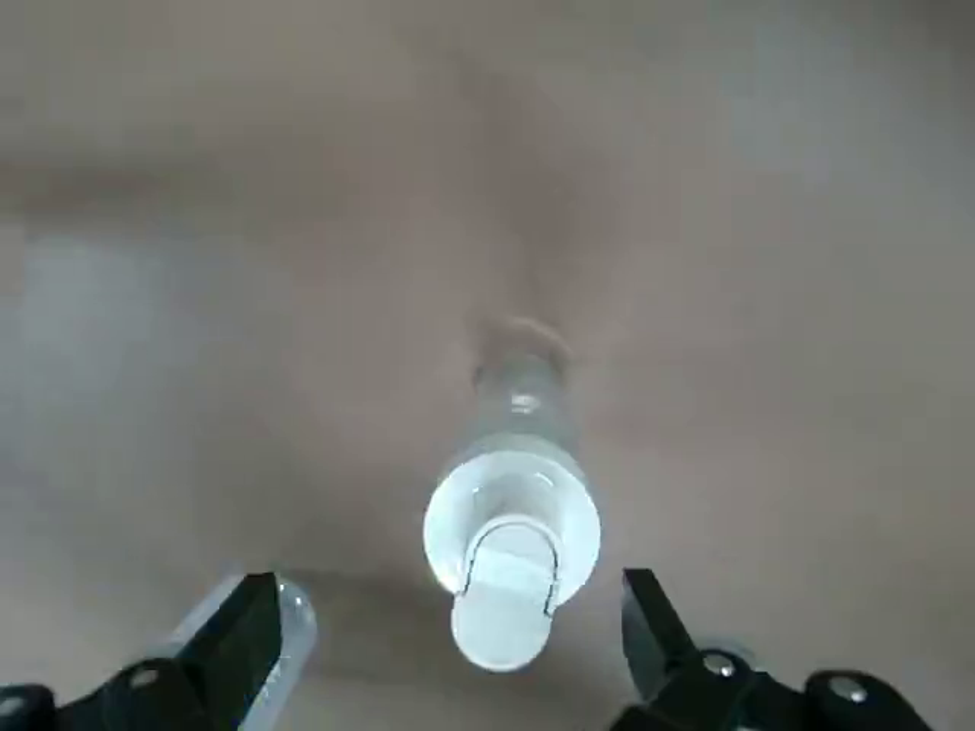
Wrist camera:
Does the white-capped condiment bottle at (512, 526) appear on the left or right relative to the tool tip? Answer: right
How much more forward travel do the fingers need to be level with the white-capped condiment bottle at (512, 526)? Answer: approximately 1.4 cm
